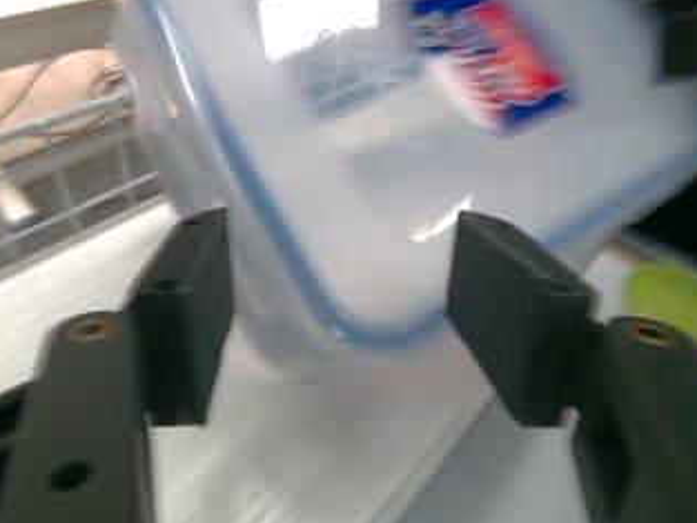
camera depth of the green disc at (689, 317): 42.6 cm
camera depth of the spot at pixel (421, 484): 32.7 cm
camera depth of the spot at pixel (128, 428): 5.4 cm
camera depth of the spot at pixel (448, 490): 34.2 cm
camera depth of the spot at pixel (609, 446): 7.3 cm
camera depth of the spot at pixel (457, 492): 34.3 cm
